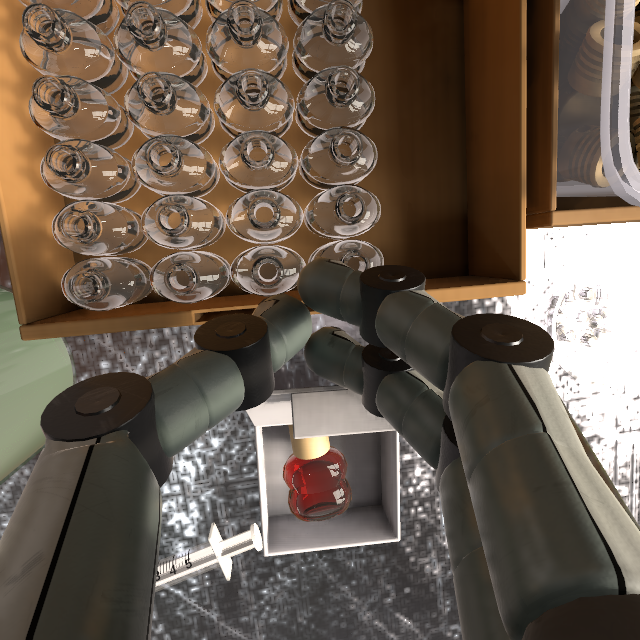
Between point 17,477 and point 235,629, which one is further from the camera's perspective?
point 235,629

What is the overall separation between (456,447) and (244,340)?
0.05 metres

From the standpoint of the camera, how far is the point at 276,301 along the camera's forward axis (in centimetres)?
11.9

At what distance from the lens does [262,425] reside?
19.3 cm

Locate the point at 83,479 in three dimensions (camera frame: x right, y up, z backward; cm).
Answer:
(-3.6, -2.4, -6.4)

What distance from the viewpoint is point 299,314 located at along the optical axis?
0.389 feet

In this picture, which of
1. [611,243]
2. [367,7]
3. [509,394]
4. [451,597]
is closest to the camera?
[509,394]

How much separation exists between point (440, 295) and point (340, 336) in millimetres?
65

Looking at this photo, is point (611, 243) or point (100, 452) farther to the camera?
point (611, 243)

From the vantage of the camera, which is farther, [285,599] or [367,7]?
[285,599]

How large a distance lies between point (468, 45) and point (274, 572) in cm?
29.2

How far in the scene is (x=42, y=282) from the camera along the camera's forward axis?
170 millimetres

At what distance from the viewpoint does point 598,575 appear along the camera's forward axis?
0.129ft

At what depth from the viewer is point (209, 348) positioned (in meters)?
0.10

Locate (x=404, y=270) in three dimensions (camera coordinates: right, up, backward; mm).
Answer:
(21, 13, -107)

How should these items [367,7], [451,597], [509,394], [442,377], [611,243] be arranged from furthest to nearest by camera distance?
[451,597], [611,243], [367,7], [442,377], [509,394]

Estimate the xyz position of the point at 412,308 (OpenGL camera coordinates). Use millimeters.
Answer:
(20, 2, -91)

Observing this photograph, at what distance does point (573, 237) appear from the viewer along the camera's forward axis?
0.749ft

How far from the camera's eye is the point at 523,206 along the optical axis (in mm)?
171

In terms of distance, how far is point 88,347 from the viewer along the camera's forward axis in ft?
0.69

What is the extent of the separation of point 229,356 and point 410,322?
0.137 feet

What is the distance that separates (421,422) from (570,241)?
0.19 m

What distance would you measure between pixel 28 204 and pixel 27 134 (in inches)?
1.16
